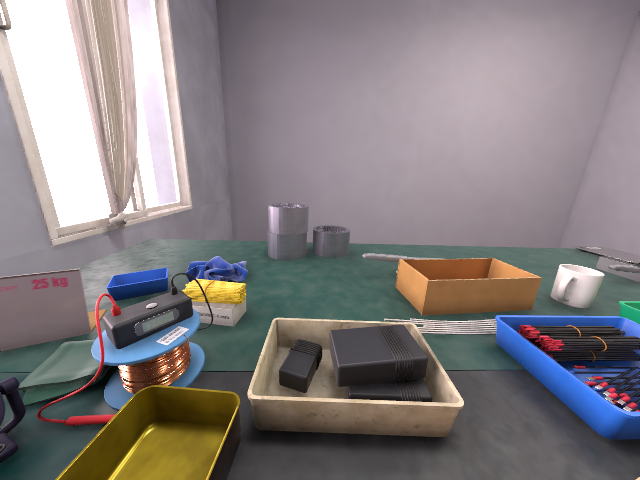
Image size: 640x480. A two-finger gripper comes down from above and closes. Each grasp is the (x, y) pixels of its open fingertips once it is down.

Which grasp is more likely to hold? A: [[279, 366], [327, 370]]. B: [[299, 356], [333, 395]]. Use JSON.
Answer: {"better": "A", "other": "finger_hits_object"}

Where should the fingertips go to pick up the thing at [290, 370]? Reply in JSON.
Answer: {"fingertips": [[304, 399], [322, 353]]}

